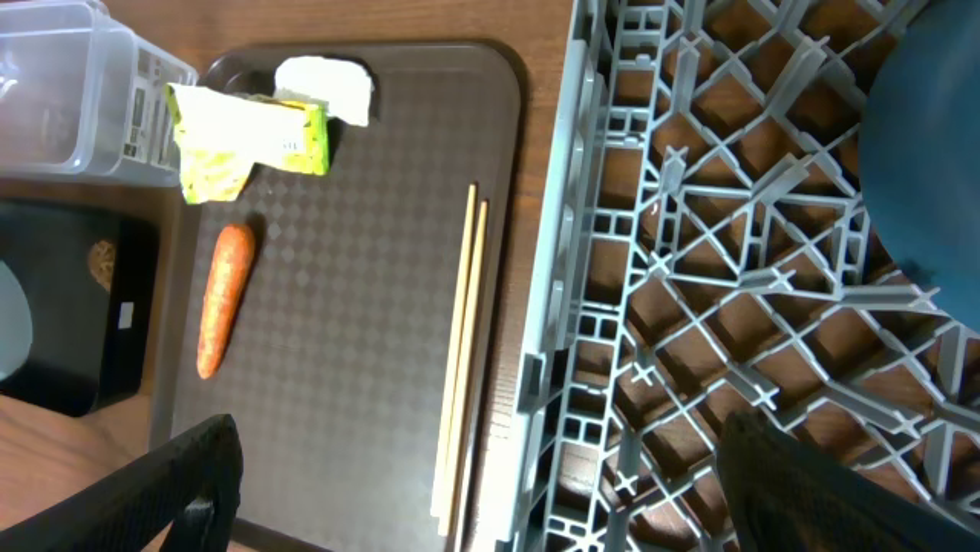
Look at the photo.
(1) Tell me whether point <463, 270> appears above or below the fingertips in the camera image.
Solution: Above.
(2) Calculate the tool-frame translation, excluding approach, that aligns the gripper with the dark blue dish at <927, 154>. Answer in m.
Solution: Right: 0.187 m; up: 0.030 m.
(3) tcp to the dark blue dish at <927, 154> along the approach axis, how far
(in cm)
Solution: Approximately 14.1 cm.
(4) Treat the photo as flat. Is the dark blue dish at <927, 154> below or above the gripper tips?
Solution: Above.
